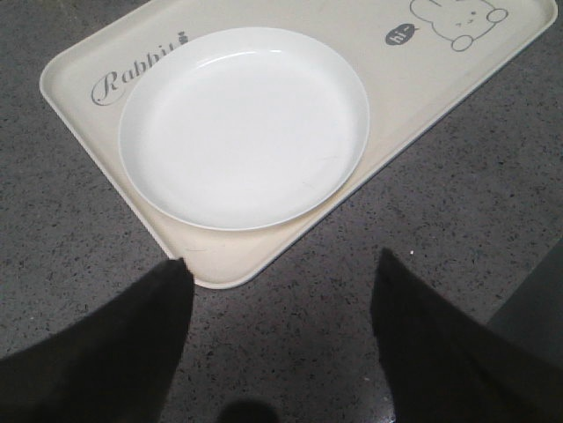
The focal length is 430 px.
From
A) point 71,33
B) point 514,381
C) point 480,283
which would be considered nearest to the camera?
point 514,381

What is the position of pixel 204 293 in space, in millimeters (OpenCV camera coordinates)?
(-50, 65, 277)

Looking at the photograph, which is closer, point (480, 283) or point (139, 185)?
point (480, 283)

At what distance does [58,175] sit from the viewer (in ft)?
1.087

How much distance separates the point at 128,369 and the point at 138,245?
8.86 inches

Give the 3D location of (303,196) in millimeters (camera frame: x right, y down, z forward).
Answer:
(14, 3, 298)

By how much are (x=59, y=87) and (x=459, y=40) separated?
1.120ft

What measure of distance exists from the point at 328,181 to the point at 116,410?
0.234 m

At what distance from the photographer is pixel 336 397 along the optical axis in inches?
9.51

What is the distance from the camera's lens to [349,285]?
0.892 ft

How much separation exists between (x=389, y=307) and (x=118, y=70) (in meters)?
0.350

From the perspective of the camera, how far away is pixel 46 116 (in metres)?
0.362

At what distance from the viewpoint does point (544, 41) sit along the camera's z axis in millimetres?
357

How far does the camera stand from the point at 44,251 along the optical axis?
300mm

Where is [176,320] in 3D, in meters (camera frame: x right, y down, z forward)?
(-0.025, 0.031, 0.104)

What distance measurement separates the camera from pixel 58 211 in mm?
316

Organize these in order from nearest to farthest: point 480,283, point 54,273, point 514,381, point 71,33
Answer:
point 514,381, point 480,283, point 54,273, point 71,33

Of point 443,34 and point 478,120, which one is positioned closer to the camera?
point 478,120

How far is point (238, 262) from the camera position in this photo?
0.283 m

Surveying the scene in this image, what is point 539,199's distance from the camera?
11.43 inches

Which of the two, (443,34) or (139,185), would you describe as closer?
(139,185)

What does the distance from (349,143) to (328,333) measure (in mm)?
134

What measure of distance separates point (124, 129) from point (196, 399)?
0.633ft
